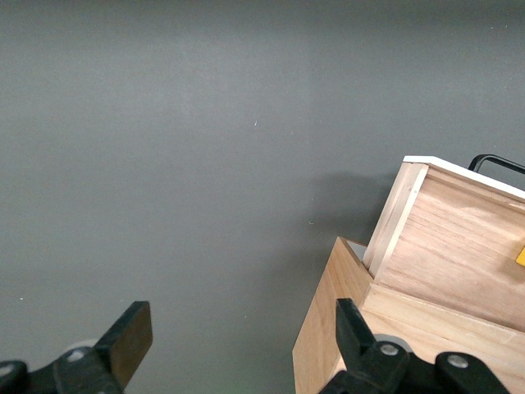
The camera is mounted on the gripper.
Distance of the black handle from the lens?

40.9 cm

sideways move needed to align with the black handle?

right 28.7 cm

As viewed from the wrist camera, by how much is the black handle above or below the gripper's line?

up 9.2 cm

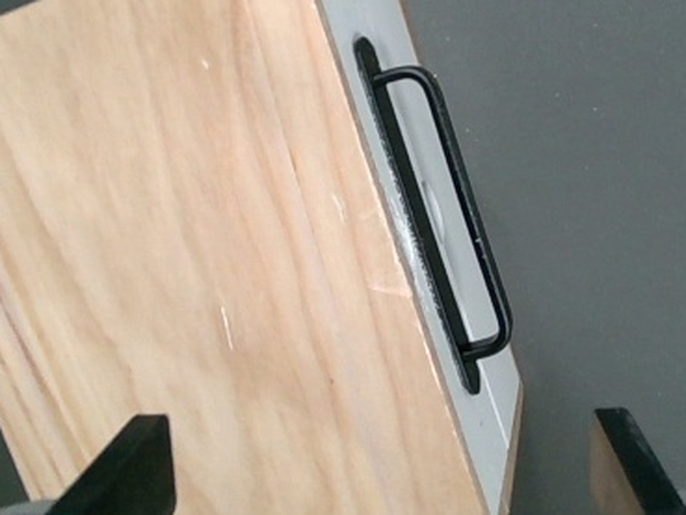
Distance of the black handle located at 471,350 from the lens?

40.1 cm

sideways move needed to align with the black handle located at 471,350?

right 3.3 cm

